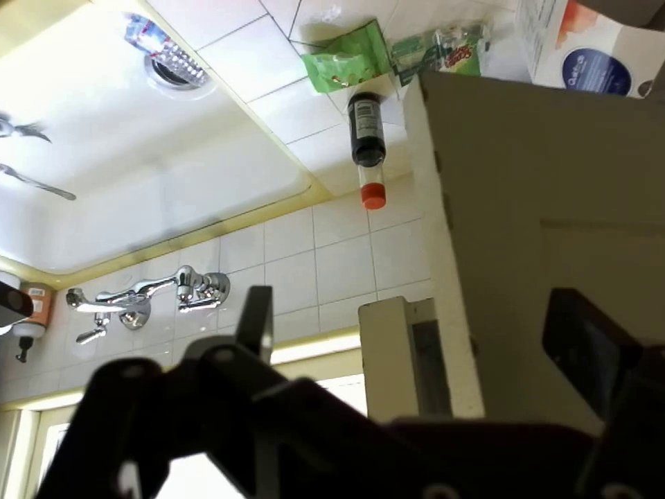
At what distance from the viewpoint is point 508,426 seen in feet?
0.32

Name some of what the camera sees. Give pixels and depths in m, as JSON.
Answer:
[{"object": "sink", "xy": [162, 167], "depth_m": 1.066}]

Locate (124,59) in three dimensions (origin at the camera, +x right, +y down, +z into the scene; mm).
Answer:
(-340, -309, 817)

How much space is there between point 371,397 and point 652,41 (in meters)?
0.38

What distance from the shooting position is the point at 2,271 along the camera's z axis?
1105 mm

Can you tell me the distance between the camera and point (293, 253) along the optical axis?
0.94 meters

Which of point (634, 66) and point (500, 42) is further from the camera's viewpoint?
point (500, 42)

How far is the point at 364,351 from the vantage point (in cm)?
46.1

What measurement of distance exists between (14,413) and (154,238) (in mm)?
524

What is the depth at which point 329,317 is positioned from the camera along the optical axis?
857mm

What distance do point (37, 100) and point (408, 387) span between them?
835 millimetres

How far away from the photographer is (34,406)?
3.659ft

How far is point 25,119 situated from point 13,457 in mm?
726

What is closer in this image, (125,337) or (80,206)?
(125,337)

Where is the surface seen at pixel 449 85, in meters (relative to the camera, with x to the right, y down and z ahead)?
(0.054, -0.075, 0.236)

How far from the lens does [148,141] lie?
100.4 cm

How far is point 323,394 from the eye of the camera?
0.308ft

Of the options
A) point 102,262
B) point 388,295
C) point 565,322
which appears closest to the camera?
point 565,322
